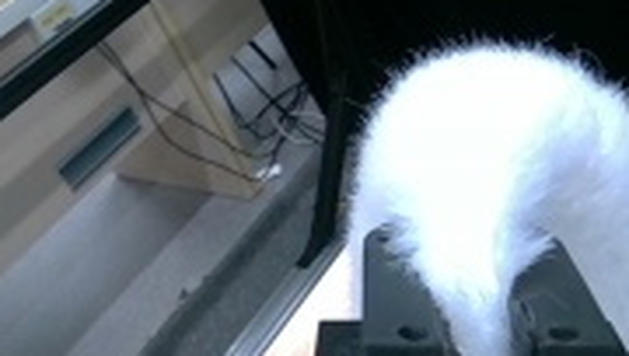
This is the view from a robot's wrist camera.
How far is the point at (1, 218) from where the picture was taken?
Around 1.47 m
From this vantage point, how far off is the point at (347, 43)?
Around 1.56 m
Need the farther of the point at (316, 15) and the point at (8, 280) from the camera.
The point at (8, 280)
How much farther from the camera is the point at (179, 130) than the point at (5, 54)?
Around 0.42 m
Say the depth of the point at (89, 204).
Around 2.19 m
I want to know how far the point at (5, 54) is from the point at (316, 15).
Around 0.60 m
Estimate the true distance between the point at (1, 218) and the point at (347, 43).
Around 0.74 m
